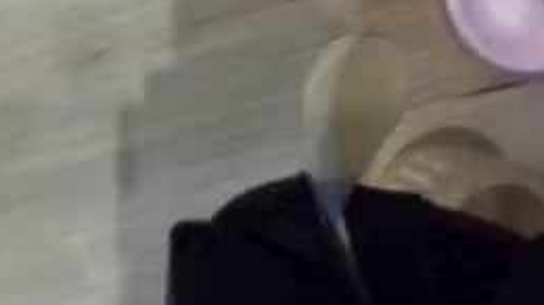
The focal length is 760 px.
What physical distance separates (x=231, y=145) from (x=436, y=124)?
9.1cm

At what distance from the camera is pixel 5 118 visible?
0.307 m

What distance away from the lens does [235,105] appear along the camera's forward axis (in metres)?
0.327

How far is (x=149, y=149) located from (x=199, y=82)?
0.117 ft

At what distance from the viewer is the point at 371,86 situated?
7.93 inches

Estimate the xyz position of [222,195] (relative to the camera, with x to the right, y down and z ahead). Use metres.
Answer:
(-0.022, 0.019, 0.332)

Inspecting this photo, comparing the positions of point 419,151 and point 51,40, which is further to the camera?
point 419,151

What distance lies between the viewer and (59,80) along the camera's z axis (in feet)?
1.014

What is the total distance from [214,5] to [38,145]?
0.095 metres

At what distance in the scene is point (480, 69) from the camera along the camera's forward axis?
0.348 meters

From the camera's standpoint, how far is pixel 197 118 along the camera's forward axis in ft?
1.065

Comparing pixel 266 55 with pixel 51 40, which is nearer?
pixel 51 40

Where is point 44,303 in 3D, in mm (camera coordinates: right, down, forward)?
(-99, 67, 323)

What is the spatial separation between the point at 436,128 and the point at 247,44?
9.1cm

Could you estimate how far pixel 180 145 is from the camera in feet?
1.066

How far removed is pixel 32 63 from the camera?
1.003 ft

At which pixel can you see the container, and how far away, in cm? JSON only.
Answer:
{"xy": [459, 170], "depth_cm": 29.9}
